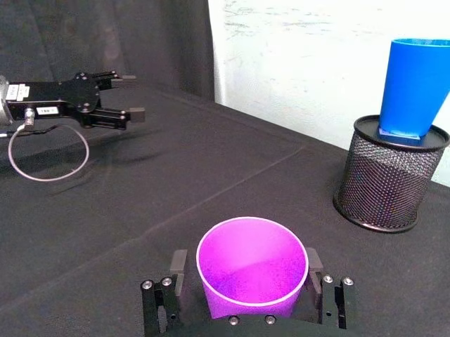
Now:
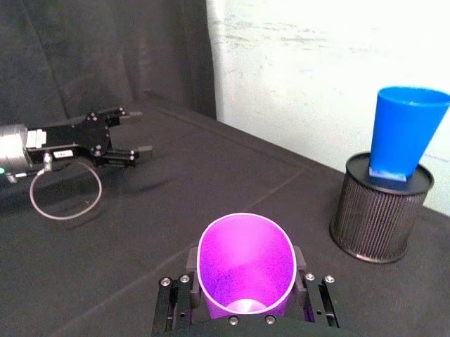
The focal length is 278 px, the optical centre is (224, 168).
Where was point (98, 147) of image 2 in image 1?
[86, 104]
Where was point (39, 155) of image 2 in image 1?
[21, 111]
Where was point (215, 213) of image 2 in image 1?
[211, 182]
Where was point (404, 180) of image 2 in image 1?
[418, 138]
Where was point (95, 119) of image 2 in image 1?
[84, 78]
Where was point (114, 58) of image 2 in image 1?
[111, 37]
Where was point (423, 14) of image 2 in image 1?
out of view
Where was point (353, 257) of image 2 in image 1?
[359, 226]
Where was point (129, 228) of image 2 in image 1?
[116, 195]
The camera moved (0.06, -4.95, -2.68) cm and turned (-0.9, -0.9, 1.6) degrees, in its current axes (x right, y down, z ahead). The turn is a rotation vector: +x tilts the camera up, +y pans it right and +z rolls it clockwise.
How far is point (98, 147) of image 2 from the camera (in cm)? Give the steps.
In image 1: (86, 104)
Lens distortion: small
With the camera's turn undone = (86, 104) rotated by (0.9, 0.9, -1.6) degrees = (89, 104)
Disparity in y = 104 - 147 = -43 px
Pixels from centre = 104 - 168 = -64 px
Depth = (focal length * move down - pixels from centre * move ahead) / disparity = (278 * (-4.95) - (-64) * (-2.68)) / (-43) = (-1376.1 - 171.52) / (-43) = -1547.62 / (-43) = 36.0 cm
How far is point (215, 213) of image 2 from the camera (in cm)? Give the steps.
In image 1: (211, 182)
Lens distortion: small
With the camera's turn undone = (211, 182) rotated by (0.9, 0.9, -1.6) degrees = (216, 178)
Disparity in y = 178 - 213 = -35 px
Pixels from centre = 178 - 168 = 10 px
Depth = (focal length * move down - pixels from centre * move ahead) / disparity = (278 * (-4.95) - 10 * (-2.68)) / (-35) = (-1376.1 - (-26.8)) / (-35) = -1349.3 / (-35) = 38.6 cm
